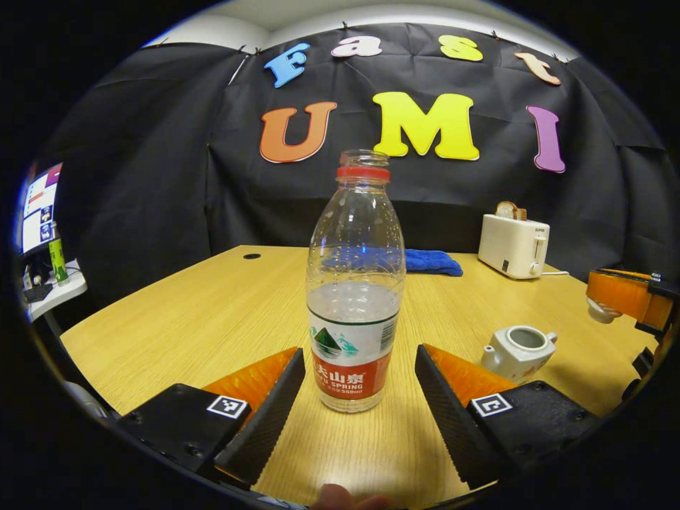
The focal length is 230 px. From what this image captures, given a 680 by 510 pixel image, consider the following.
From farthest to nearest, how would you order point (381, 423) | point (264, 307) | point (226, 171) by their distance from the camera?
point (226, 171) → point (264, 307) → point (381, 423)

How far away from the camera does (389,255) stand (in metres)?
0.112

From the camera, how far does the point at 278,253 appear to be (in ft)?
2.133

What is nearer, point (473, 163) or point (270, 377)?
point (270, 377)

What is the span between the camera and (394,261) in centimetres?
11.4

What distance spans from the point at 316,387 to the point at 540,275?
0.608m

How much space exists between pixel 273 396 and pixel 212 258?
62.7 cm

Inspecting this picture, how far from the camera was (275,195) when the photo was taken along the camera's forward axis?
722 millimetres

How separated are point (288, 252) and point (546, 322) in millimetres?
662

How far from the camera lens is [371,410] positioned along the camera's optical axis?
148 millimetres

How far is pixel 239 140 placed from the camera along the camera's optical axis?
0.711 m

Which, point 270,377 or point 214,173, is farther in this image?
point 214,173

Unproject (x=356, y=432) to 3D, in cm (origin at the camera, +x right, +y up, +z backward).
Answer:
(0.8, -15.8, -12.5)

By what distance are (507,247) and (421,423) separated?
47.0cm

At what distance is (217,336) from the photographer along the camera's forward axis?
0.825 feet

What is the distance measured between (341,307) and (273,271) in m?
0.420

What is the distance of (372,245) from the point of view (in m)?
0.109

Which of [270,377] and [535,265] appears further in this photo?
[535,265]

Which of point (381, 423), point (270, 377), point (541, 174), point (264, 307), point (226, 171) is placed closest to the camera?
point (270, 377)

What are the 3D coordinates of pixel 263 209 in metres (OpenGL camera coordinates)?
(-0.267, 0.180, -0.746)

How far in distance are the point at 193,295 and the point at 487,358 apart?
46.8 centimetres

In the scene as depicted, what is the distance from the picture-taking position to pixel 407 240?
650mm

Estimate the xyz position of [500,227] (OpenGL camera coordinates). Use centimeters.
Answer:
(38.4, 8.1, -44.5)
